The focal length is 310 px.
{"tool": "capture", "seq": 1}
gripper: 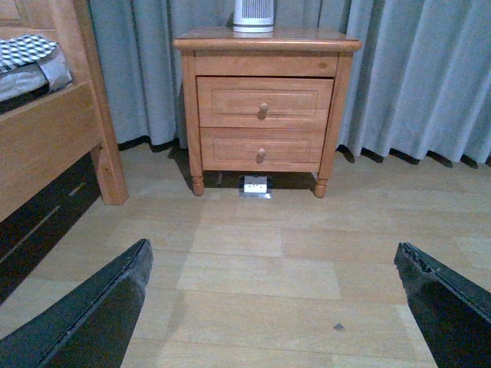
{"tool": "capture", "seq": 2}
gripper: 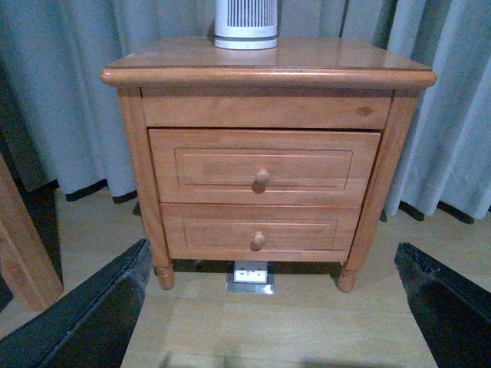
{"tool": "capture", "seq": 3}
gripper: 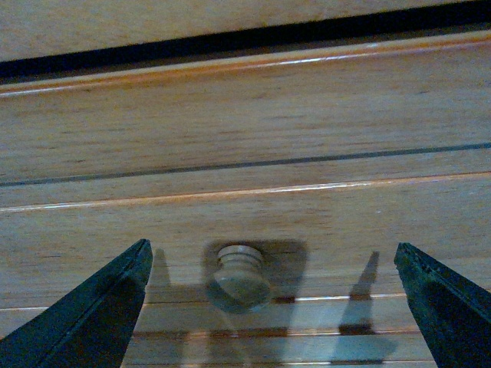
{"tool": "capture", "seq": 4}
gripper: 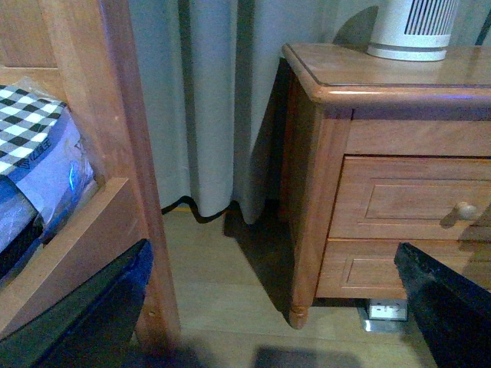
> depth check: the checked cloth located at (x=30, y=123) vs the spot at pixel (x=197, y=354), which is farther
spot at pixel (x=197, y=354)
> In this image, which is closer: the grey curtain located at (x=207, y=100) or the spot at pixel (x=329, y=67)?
spot at pixel (x=329, y=67)
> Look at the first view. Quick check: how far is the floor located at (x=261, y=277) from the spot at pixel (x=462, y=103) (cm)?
92.6
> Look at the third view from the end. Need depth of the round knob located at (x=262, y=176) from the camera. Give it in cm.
50.3
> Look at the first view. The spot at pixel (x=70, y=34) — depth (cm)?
71.9
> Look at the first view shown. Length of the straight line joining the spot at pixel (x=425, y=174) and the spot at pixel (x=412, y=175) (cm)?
5.5
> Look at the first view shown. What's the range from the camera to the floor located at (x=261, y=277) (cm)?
75.6
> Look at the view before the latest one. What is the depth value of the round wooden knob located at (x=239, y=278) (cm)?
10.5
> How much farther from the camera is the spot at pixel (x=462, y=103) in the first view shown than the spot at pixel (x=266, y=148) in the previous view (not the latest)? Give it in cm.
95.9
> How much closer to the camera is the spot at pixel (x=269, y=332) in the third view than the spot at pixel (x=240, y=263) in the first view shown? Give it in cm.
62.9
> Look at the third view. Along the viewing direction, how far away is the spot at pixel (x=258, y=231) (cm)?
11.1
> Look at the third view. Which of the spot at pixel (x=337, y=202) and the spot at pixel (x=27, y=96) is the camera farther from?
spot at pixel (x=337, y=202)
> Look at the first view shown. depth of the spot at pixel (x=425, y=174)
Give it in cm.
118.4
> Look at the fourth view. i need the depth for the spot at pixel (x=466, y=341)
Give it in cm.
7.3
